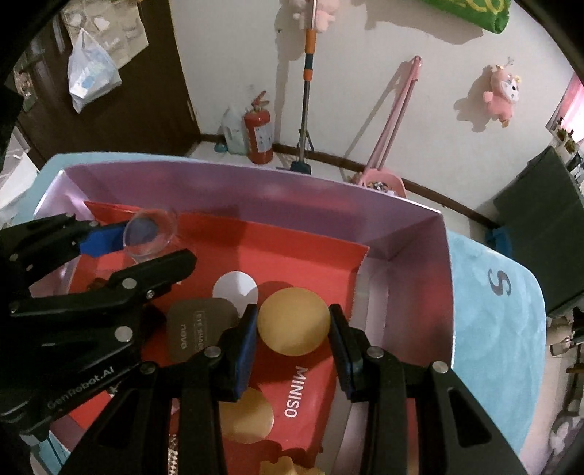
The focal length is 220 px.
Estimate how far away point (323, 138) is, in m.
1.016
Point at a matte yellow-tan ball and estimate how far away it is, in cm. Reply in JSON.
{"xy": [294, 320], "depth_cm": 10.9}
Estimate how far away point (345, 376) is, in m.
0.075
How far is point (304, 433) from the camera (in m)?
0.108
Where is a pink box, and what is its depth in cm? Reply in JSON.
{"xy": [256, 190], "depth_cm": 11.7}
